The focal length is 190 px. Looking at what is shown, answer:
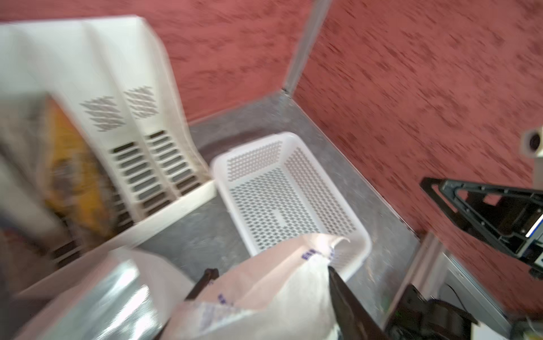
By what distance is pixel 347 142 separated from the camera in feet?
2.446

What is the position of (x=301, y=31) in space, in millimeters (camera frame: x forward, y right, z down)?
(655, 111, -439)

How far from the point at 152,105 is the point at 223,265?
407 mm

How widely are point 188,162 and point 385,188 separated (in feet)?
2.236

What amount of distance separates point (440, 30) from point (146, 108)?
0.723 meters

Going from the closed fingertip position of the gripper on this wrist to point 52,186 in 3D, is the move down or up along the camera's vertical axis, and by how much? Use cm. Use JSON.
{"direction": "up", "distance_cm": 3.0}

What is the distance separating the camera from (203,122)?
0.608 metres

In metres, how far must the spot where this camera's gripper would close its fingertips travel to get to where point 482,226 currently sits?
0.257

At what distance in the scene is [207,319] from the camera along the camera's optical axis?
6.4 centimetres

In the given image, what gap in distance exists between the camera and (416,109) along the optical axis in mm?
537

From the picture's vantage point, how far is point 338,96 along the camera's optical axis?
69.7 centimetres

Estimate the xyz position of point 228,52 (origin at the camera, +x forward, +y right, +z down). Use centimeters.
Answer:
(52.7, -11.2, -30.0)

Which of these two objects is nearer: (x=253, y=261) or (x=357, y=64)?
(x=253, y=261)

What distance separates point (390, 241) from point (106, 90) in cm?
81.8

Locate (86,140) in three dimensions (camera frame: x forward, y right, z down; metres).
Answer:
(0.346, -0.331, -0.047)

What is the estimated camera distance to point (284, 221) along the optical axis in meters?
0.518

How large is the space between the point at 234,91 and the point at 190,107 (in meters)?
0.161

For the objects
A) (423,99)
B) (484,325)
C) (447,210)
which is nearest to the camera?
(447,210)

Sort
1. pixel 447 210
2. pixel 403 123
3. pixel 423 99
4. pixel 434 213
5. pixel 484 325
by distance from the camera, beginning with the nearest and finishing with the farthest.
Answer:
pixel 447 210, pixel 484 325, pixel 423 99, pixel 403 123, pixel 434 213

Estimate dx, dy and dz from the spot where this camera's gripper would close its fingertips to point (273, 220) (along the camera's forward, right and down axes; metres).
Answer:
(0.417, 0.010, 0.079)

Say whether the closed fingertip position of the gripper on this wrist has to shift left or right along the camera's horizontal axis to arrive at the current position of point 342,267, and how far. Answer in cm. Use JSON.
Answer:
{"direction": "right", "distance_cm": 15.7}

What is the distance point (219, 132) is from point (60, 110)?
0.363m

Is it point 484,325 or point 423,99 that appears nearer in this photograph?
point 484,325

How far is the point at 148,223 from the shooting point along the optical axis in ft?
1.189

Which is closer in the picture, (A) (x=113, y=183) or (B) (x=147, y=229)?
(B) (x=147, y=229)

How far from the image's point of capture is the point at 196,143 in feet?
1.854

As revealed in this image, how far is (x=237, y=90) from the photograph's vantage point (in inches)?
26.20
